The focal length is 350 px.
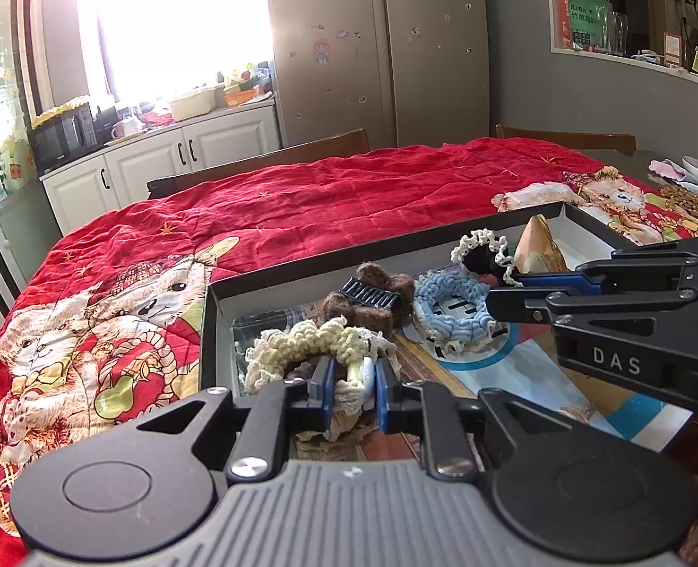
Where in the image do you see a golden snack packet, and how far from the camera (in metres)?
(542, 250), 0.222 metres

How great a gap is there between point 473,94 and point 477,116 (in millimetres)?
104

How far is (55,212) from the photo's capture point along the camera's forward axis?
144.2 centimetres

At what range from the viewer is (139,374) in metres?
0.212

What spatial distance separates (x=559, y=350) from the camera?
0.391 ft

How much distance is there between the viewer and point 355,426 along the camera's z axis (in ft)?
0.514

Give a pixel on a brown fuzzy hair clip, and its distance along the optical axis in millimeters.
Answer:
[372,302], 204 millimeters

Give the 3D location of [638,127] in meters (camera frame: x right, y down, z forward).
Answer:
(0.899, -0.485, 0.734)

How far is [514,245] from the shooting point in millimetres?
288

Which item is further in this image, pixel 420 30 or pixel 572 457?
pixel 420 30

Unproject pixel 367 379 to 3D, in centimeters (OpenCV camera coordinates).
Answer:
(0.8, 4.1, 14.5)

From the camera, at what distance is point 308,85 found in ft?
3.867

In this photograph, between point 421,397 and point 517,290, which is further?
point 517,290

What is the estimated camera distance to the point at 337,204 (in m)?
0.409

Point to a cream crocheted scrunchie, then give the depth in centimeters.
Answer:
(311, 340), 17.0 centimeters

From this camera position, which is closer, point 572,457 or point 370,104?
point 572,457

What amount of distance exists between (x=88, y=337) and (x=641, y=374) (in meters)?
0.374

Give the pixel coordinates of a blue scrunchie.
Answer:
[452, 312]

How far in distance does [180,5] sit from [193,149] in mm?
1021

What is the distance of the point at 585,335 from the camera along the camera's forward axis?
0.105 metres

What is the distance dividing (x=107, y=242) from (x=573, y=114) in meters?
1.417

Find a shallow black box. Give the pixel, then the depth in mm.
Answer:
[208, 330], 197 mm

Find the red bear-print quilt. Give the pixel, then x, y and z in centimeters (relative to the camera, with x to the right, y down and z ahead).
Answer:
[358,208], at (1.1, -8.5, 39.2)
